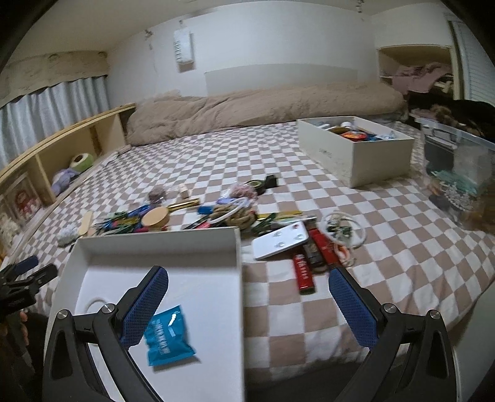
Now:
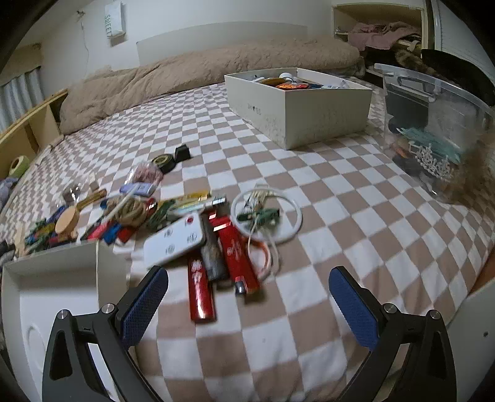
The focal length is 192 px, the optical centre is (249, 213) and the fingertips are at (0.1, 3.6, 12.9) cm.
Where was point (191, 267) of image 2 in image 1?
[296, 257]
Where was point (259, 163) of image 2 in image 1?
[332, 196]
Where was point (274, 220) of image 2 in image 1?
[347, 234]
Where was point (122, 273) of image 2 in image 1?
[241, 260]
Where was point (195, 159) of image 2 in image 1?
[282, 187]
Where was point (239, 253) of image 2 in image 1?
[331, 249]
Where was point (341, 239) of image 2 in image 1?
[391, 248]
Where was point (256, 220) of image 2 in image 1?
[339, 231]
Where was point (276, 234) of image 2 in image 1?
[350, 242]
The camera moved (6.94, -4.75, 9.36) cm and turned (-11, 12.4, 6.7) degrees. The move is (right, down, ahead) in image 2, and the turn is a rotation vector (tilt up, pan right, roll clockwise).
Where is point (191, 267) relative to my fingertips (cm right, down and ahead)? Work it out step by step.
Same point in image 1: (296, 257)
Lens distortion: too large to triangulate
Depth: about 17.8 cm
Right of the camera: about -5.7 cm
Down from the camera: about 5.4 cm
Offset = (right, down, depth) - fingertips = (-5.7, 5.4, 17.8) - (0.1, 3.6, 12.9) = (-5.8, 1.8, 4.9) cm
Would closing now pinch that exact spot? no
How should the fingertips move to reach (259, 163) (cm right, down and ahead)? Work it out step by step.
Same point in image 1: (332, 196)
Lens distortion: too large to triangulate
Depth: about 31.1 cm
Right of the camera: about 1.7 cm
Down from the camera: about -8.3 cm
Offset = (right, down, depth) - fingertips = (1.7, -8.3, 31.1) - (0.1, 3.6, 12.9) = (1.6, -11.9, 18.2) cm
Would closing now pinch that exact spot? no
